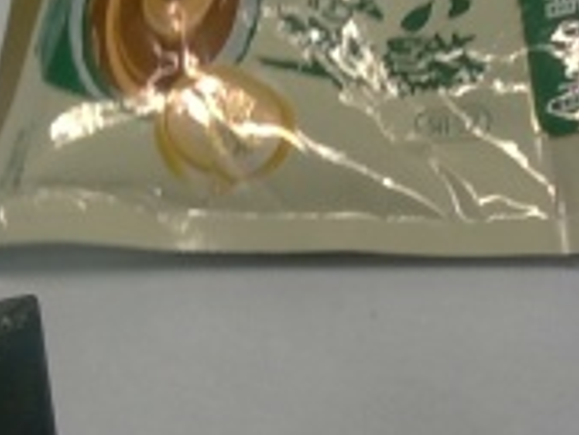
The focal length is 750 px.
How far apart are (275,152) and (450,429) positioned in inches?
2.75

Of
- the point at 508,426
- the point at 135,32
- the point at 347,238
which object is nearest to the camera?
the point at 508,426

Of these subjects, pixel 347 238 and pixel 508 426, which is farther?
pixel 347 238

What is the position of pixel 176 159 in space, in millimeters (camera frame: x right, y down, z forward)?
(-24, -12, 166)

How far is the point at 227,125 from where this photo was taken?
6.63 inches

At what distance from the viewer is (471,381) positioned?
14.3 cm

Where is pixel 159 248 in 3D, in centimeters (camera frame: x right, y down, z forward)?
(-2.7, 0.7, 16.1)

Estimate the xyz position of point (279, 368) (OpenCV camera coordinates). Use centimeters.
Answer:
(-0.2, 3.0, 14.8)

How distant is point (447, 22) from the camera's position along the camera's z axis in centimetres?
18.4

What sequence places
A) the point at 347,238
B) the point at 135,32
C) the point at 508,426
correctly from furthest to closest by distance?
the point at 135,32, the point at 347,238, the point at 508,426

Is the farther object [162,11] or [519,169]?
[162,11]

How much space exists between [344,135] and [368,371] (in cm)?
5.4

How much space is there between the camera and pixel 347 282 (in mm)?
157

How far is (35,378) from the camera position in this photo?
8.5 cm

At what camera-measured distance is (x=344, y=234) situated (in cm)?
15.9

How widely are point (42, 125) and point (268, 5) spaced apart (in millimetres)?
60

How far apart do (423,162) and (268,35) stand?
0.158 feet

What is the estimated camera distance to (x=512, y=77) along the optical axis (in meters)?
0.17

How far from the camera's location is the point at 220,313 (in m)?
0.16

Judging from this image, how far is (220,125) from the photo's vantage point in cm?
16.8

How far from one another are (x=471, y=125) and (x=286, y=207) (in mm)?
47

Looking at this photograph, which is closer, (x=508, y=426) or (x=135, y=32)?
(x=508, y=426)
